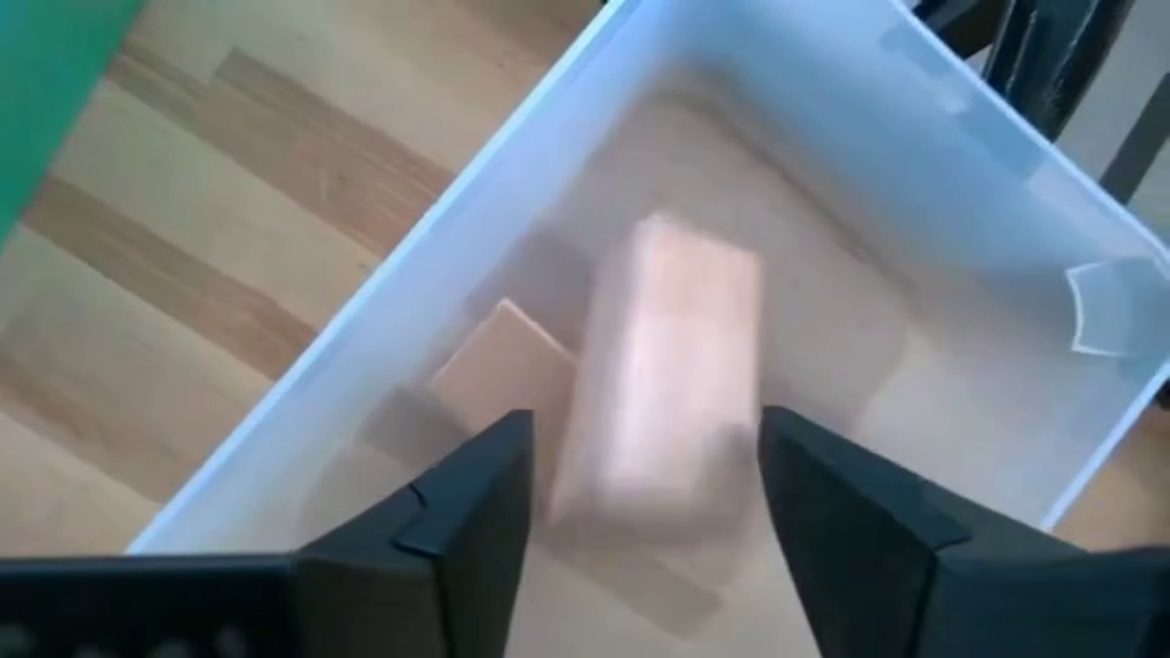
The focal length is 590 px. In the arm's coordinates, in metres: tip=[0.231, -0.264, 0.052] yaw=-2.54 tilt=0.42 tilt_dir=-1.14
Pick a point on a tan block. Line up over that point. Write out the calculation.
Tan block: pixel (509, 371)
Where the gripper would land: (617, 405)
Gap right in the image ≈ -0.031 m
Gap up in the image ≈ 0.009 m
Image right, in the arm's axes = (cos(yaw), sin(yaw)) = (cos(-2.54), sin(-2.54)) = (-0.824, -0.566)
Image up, in the arm's axes = (-sin(yaw), cos(yaw)) = (0.566, -0.824)
Move = gap right × image right + gap up × image up = -0.031 × (-0.824, -0.566) + 0.009 × (0.566, -0.824) = (0.031, 0.010) m
New position = tip + move = (0.231, -0.264) + (0.031, 0.010) = (0.262, -0.254) m
Distance to move = √(0.031² + 0.010²) = 0.033 m
Lined up before the move (within 0.02 m)? 0.033 ≥ 0.02, so no
